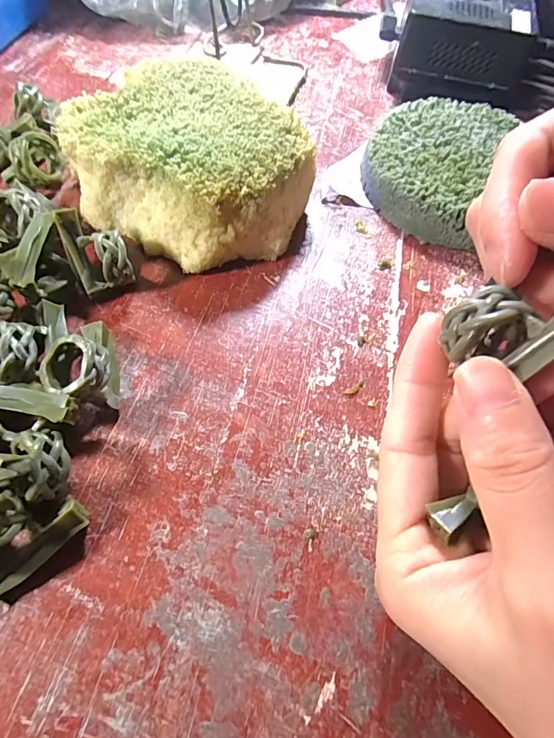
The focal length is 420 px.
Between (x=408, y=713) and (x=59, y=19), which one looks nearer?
(x=408, y=713)

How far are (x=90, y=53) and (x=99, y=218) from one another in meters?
0.173

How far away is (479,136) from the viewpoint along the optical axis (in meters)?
0.229

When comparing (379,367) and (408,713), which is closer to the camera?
(408,713)

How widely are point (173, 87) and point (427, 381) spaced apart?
0.189m

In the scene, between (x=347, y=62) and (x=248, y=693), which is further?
(x=347, y=62)

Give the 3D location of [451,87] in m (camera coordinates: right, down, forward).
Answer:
(0.115, -0.185, 0.273)

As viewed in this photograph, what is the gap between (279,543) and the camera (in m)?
0.149

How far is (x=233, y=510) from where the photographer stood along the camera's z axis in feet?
0.505

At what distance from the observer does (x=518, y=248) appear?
10.9 centimetres

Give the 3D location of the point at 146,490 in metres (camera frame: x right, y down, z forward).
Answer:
(-0.049, 0.046, 0.156)

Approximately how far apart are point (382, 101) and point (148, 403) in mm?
261

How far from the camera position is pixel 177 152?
18.4cm

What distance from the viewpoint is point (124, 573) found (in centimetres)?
14.2

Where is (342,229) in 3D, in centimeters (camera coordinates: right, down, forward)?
(3.6, -7.6, 22.7)

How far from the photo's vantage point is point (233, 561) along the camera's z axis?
0.478 feet

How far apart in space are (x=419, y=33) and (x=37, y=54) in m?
0.253

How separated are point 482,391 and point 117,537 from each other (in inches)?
5.05

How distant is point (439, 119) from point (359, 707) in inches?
10.88

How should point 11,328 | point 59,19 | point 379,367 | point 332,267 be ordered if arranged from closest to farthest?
point 11,328 < point 379,367 < point 332,267 < point 59,19

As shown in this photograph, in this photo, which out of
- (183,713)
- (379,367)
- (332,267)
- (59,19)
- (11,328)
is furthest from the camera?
(59,19)

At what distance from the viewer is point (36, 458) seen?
135mm

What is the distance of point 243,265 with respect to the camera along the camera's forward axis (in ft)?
0.686
